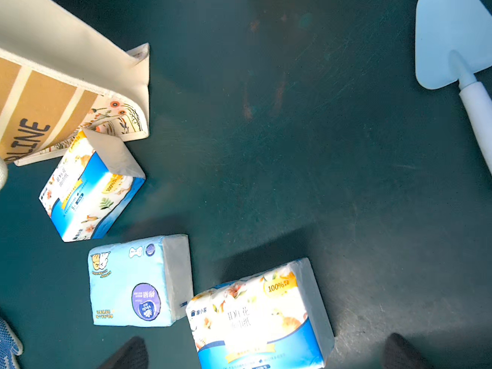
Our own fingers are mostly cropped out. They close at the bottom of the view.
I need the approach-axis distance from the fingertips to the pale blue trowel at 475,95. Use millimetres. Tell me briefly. 187 millimeters in the pointing direction.
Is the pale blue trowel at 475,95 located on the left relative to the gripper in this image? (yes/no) no
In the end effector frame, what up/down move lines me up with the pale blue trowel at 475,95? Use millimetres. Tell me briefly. 72 millimeters up in the wrist view.
